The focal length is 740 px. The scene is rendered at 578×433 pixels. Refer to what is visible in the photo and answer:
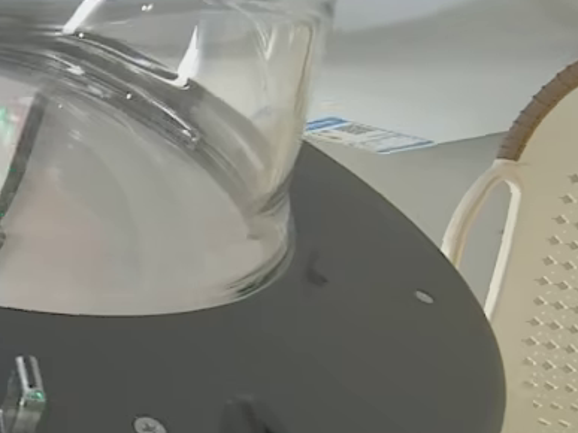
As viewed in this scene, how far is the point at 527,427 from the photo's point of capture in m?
0.437

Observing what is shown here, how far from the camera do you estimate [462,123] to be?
64.5cm

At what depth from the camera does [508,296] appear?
459mm

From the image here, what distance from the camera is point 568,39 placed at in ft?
1.543

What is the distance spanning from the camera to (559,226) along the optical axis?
0.471 metres
